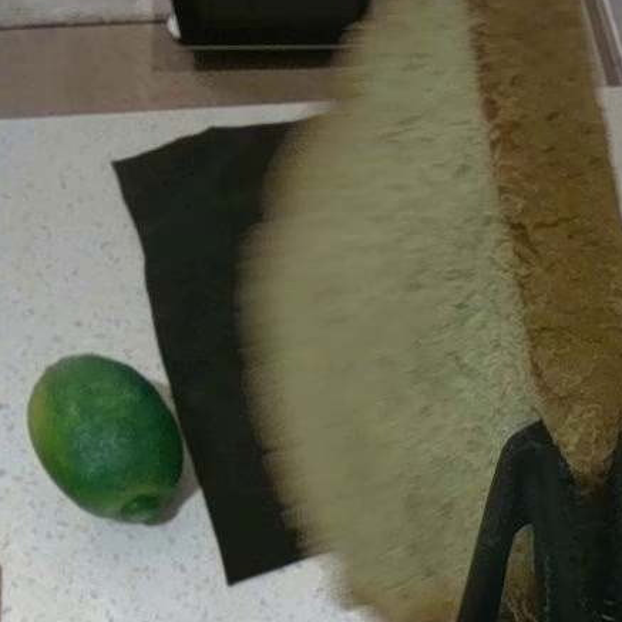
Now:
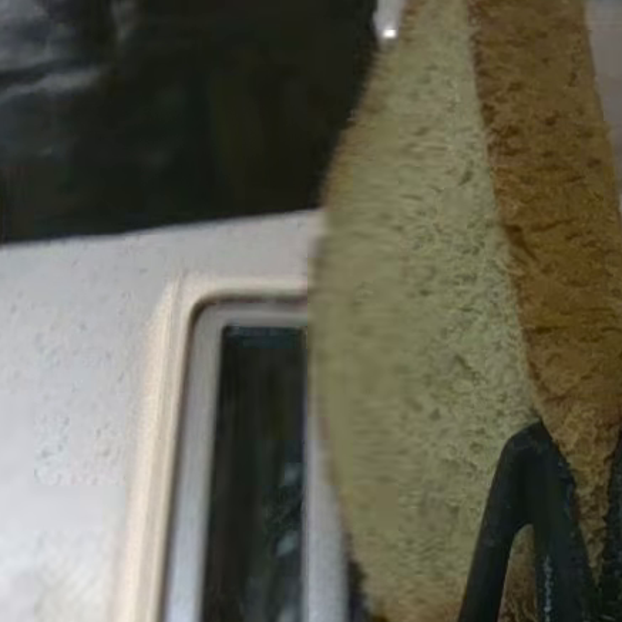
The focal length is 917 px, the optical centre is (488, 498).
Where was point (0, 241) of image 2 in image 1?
[230, 576]
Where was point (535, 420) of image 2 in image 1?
on the gripper
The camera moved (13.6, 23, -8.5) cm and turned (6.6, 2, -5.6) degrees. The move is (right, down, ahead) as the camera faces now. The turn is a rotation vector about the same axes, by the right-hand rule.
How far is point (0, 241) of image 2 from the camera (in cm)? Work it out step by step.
Match in image 1: (230, 576)
Lens distortion: small
Corrected for the turn = (230, 576) rotated by (-6.6, -2, 5.6) degrees = (179, 657)
Parallax in y = 657 - 241 = 416 px
Pixels from centre = 657 - 498 = 159 px
Depth = (focal length * move down - pixels from centre * move ahead) / parallax = (917 * 23 - 159 * (-8.5)) / 416 = (21091 - (-1351.5)) / 416 = 22442.5 / 416 = 53.9 cm
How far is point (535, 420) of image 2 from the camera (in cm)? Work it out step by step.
Match in image 1: it moves with the camera, so can't triangulate
Depth by eye ~ 11.1 cm
